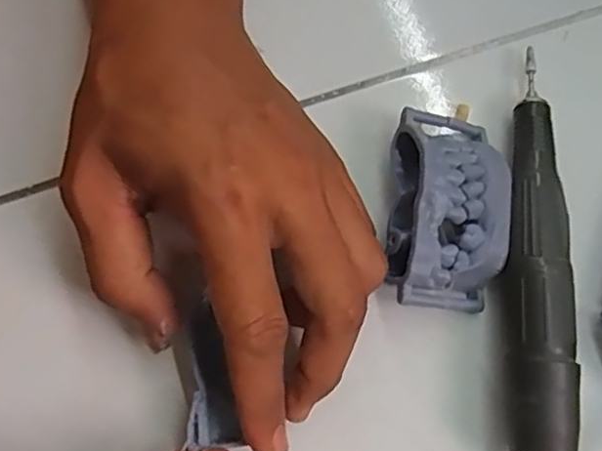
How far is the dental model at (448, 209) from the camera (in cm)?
26.0
